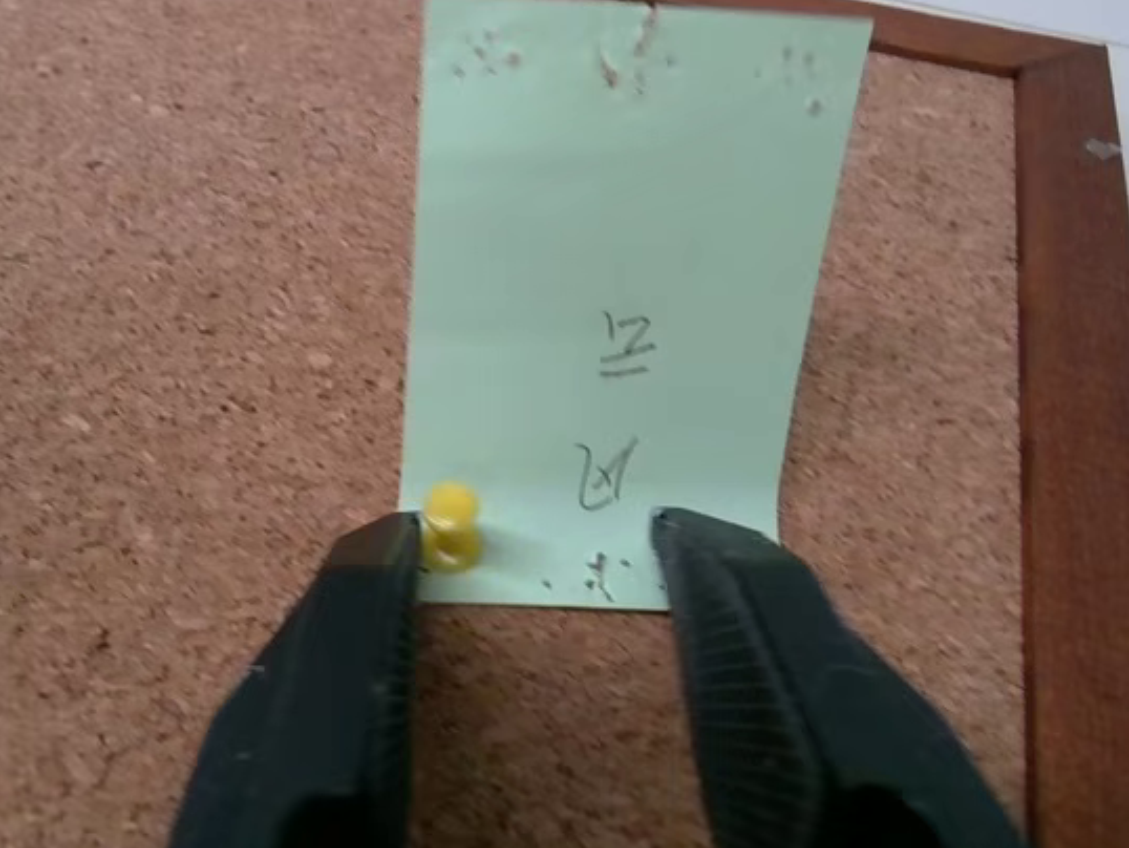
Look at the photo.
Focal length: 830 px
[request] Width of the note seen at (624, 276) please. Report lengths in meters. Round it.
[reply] About 0.05 meters.
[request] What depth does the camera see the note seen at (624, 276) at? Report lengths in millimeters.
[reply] The camera is 97 millimeters from the note seen at (624, 276).
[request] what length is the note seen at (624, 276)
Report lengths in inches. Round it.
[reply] Somewhere around 3 inches.
